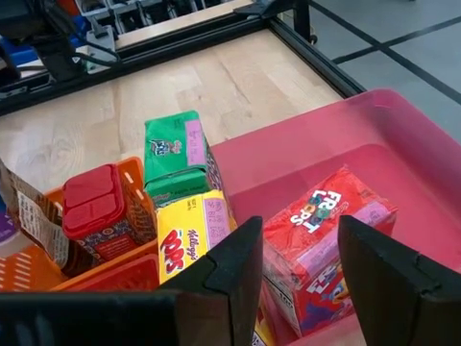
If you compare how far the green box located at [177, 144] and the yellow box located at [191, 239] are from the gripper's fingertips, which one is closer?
the yellow box

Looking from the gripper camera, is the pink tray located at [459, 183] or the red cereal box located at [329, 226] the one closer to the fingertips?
the red cereal box

